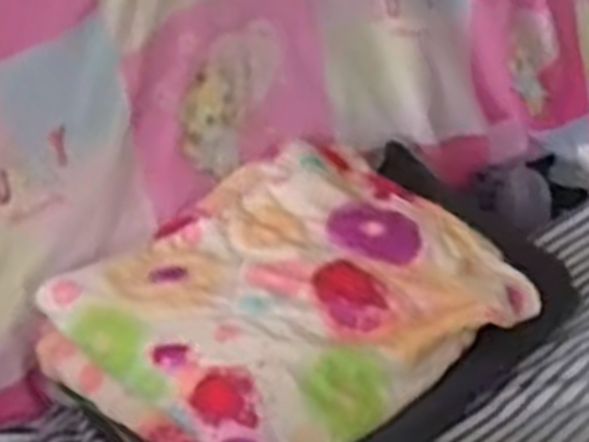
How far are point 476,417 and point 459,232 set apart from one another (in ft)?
0.704

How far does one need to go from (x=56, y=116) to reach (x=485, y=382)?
0.569 metres

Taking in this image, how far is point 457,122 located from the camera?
165.5cm

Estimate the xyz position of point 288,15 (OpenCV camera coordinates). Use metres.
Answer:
(-0.007, -0.258, 1.446)

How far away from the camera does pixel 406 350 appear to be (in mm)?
1198

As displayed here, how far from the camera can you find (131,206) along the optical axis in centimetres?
137.7

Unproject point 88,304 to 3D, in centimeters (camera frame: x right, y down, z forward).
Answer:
(-21.5, 8.8, 123.2)

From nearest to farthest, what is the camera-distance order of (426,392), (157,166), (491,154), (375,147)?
(426,392) → (157,166) → (375,147) → (491,154)

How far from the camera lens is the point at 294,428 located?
1119 millimetres

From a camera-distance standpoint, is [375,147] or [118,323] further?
[375,147]

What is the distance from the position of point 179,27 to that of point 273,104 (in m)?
0.178

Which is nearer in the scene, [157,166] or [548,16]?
[157,166]

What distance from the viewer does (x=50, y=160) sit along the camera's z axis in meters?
1.292

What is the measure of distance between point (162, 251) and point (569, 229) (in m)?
0.620

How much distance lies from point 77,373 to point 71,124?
27.6 cm

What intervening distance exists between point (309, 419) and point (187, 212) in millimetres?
361

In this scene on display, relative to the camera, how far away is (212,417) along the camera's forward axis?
1.119m

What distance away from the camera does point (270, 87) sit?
1465 millimetres

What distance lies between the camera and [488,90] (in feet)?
5.545

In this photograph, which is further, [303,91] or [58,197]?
[303,91]

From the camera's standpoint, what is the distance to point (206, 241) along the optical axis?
4.250ft

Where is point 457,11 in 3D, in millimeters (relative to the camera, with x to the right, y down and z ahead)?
(230, -297, 1609)

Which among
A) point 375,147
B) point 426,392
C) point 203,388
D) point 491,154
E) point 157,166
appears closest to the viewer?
point 203,388
